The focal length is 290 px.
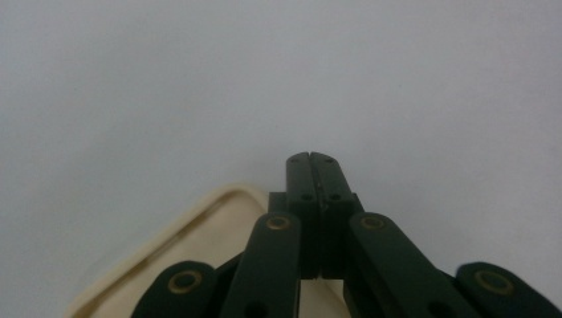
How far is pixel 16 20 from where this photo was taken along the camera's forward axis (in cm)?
13.0

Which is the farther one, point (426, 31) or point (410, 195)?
point (426, 31)

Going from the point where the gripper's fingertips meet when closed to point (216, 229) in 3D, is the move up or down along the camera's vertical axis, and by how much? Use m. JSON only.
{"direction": "down", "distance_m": 0.020}

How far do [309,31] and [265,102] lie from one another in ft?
0.15

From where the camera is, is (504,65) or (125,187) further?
(504,65)

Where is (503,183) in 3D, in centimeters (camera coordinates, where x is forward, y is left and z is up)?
(12.7, -9.8, -1.1)

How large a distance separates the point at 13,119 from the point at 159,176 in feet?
0.21

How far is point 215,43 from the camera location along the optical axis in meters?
0.14

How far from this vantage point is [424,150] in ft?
0.42

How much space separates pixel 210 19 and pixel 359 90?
80mm

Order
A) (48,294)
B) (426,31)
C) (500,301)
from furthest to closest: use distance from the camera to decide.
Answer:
(426,31), (48,294), (500,301)

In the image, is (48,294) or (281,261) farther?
(48,294)

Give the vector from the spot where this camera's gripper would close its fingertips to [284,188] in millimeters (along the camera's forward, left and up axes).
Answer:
(5, 8, -5)

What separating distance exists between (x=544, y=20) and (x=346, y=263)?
0.18 m

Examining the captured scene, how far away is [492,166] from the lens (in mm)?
129

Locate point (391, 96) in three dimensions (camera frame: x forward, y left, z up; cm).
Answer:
(13.5, -5.2, 3.0)

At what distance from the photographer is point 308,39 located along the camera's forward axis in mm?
141

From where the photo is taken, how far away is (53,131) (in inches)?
4.63

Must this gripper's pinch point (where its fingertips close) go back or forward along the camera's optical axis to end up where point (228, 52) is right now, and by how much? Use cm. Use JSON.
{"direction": "forward", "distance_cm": 2.1}

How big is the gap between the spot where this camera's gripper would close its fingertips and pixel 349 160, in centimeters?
2.4

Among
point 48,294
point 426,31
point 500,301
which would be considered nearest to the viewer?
point 500,301

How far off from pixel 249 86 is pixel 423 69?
3.37 inches

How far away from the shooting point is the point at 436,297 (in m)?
0.05

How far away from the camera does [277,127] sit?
0.13 metres

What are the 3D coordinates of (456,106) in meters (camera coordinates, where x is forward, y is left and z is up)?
(0.136, -0.083, 0.025)

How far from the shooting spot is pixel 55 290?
10.2cm

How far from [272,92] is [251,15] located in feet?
0.14
